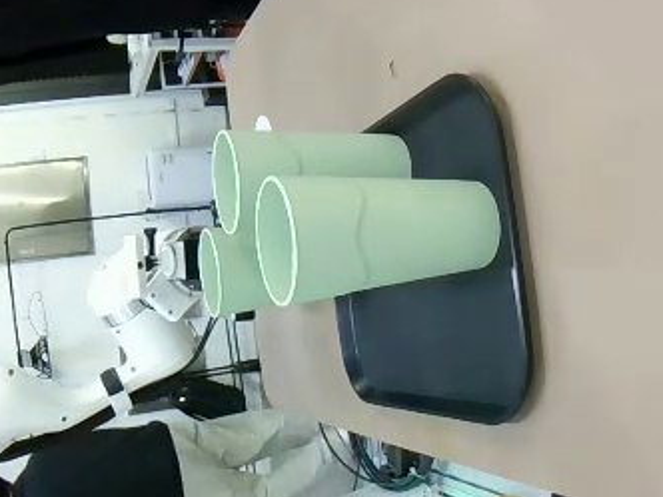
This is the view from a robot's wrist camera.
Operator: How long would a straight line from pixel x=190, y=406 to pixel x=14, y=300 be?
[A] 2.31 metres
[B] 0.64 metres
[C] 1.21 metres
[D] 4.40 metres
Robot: C
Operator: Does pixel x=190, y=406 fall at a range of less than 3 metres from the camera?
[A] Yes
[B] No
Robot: B
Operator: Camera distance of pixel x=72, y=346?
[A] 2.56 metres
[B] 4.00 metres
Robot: B
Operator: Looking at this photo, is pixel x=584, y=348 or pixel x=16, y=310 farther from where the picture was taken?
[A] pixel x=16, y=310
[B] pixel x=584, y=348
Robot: A
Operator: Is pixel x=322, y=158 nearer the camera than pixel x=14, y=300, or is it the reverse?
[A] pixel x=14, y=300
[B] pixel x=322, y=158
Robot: B
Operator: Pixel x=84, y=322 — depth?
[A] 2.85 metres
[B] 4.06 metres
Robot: B
